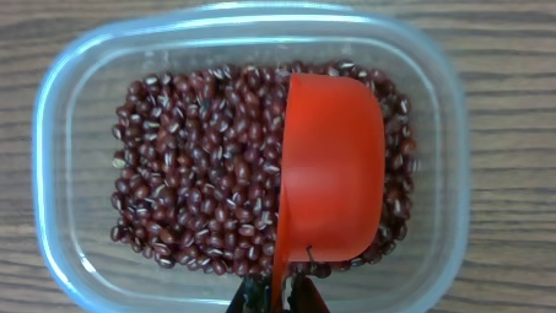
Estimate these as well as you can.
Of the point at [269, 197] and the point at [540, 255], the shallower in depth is the point at [269, 197].
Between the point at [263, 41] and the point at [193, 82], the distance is 44 mm.
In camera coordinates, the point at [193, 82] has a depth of 180 mm.
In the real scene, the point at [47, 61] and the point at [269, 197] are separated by 157 mm, point to point.
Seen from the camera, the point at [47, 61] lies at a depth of 227 mm.
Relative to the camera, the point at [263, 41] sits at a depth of 152 mm.
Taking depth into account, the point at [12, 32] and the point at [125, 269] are 150 mm apart.
